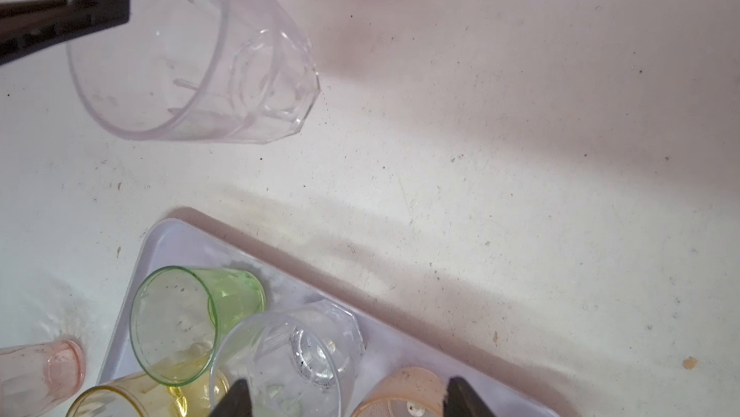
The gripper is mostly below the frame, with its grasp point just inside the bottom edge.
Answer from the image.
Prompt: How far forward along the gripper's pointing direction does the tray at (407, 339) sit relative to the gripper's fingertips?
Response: Looks like 126 millimetres.

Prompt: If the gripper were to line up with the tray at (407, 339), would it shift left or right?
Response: Right for the tray at (407, 339).

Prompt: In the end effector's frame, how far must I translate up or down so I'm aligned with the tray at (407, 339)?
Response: Shift 114 millimetres down.

